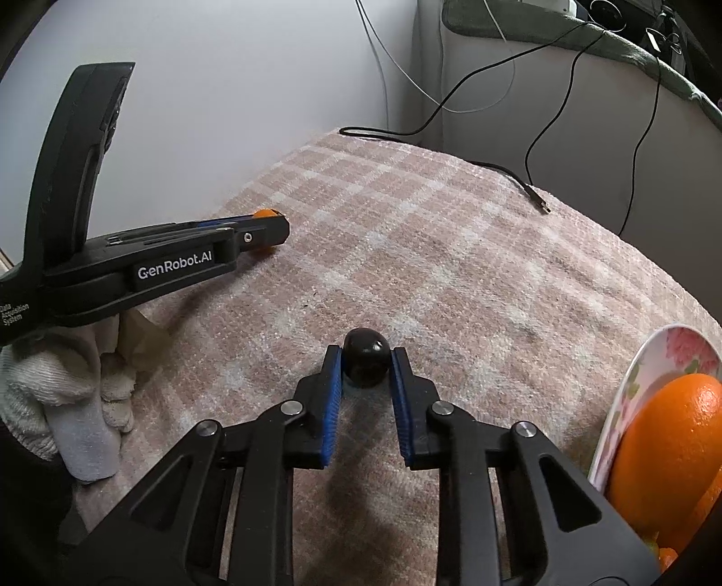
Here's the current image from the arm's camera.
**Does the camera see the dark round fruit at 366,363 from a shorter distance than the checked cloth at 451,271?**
yes

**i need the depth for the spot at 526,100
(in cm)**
about 30.7 cm

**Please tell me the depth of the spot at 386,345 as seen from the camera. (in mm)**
about 114 mm

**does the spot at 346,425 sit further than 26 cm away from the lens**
no

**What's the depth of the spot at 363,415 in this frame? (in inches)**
about 4.5 in

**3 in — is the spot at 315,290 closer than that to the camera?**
no

